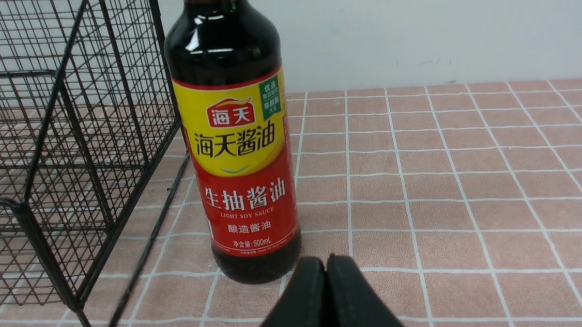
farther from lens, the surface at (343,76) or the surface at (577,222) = The surface at (343,76).
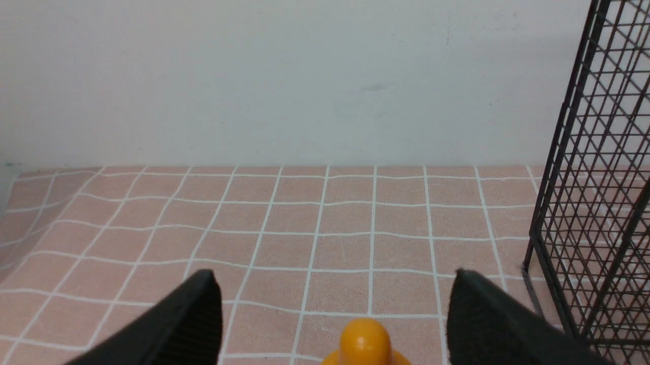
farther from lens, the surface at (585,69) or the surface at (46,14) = The surface at (46,14).
